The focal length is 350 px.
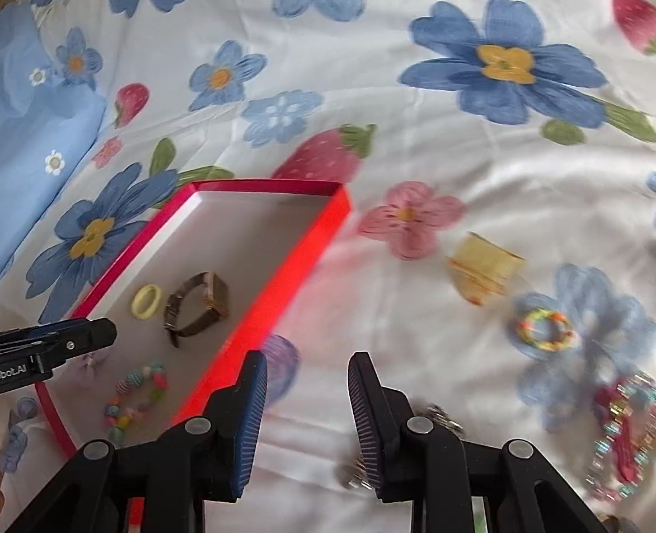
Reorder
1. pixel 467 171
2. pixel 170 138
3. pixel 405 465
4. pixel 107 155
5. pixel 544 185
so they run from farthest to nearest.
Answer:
1. pixel 107 155
2. pixel 170 138
3. pixel 467 171
4. pixel 544 185
5. pixel 405 465

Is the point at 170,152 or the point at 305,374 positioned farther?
the point at 170,152

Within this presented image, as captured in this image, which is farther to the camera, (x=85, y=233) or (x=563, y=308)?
(x=85, y=233)

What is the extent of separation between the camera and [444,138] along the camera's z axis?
0.300 metres

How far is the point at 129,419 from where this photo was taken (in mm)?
200

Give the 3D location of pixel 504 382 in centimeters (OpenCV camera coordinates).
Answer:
(9.6, 6.1, 16.2)

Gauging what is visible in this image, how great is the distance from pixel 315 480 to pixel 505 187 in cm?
24.3

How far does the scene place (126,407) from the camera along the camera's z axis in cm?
21.0

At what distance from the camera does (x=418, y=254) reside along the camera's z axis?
0.236 m

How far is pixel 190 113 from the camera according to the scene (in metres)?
0.484

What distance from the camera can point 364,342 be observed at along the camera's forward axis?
20.3cm

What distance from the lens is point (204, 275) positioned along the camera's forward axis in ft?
0.895

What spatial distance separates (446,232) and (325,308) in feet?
0.337

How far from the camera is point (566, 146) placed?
0.249 meters

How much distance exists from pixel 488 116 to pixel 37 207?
74.6 cm

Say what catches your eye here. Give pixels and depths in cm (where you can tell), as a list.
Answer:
- small bead ring (546, 329)
- pink sparkly bracelet (626, 436)
- amber clip (483, 269): 18.5 cm

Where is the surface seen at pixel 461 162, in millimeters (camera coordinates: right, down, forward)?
(117, -89, 274)

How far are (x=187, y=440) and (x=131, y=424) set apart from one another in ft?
0.604
